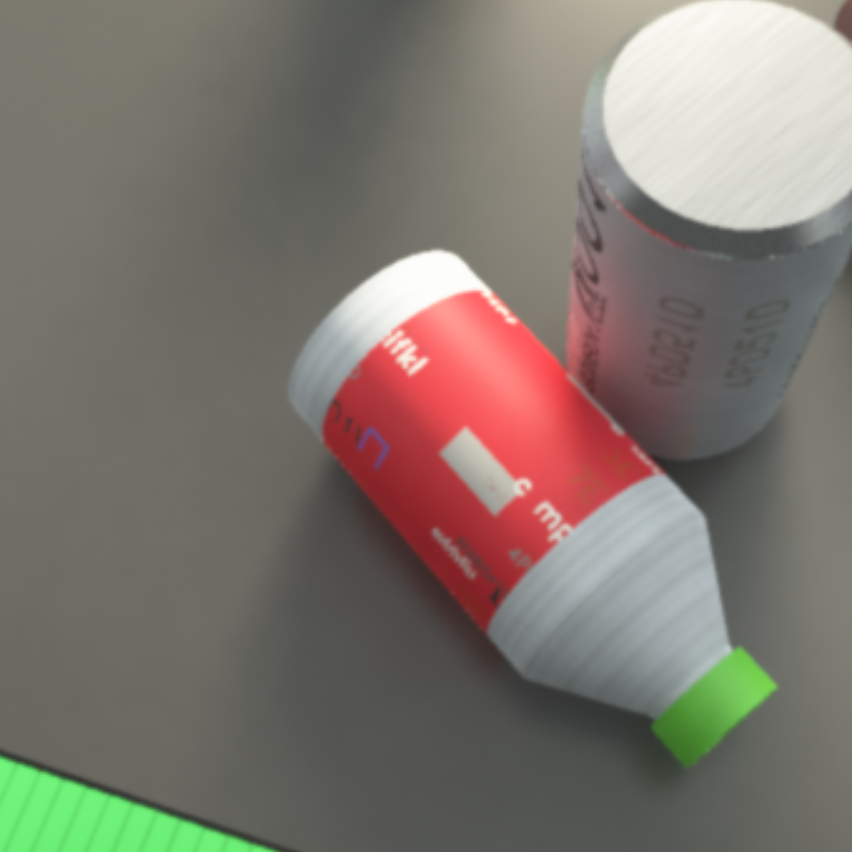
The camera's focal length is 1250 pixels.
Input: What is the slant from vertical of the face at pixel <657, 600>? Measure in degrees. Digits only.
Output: 57
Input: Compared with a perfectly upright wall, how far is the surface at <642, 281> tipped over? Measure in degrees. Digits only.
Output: 0
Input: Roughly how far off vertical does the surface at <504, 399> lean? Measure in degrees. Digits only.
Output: 79
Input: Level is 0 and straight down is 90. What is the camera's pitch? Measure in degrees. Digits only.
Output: 67
